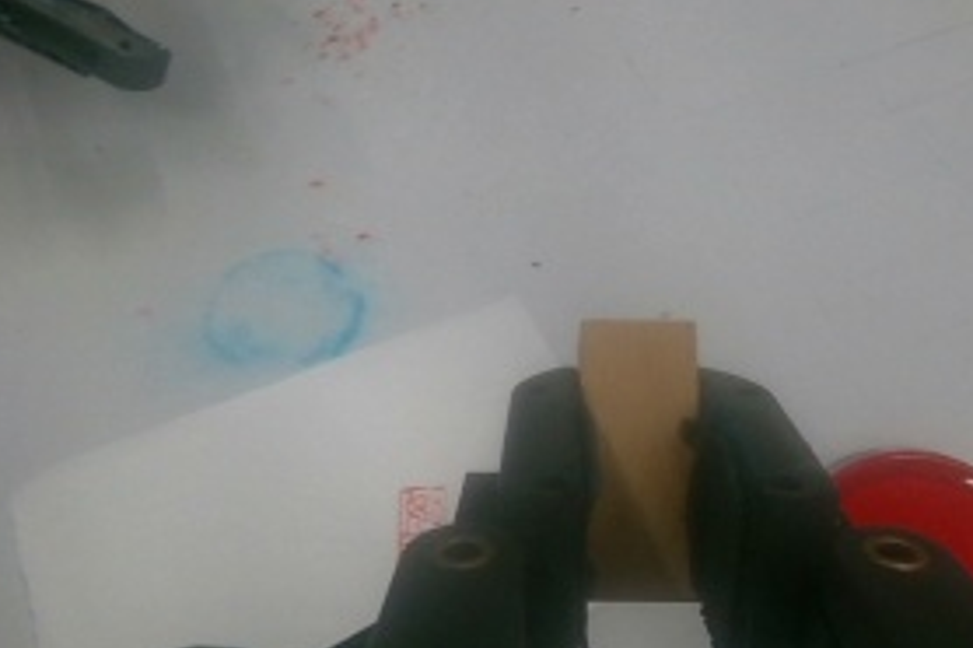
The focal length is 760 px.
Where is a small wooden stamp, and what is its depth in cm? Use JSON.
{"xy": [638, 450], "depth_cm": 9.6}
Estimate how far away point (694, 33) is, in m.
0.310
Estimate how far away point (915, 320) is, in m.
0.247
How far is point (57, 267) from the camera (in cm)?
23.7
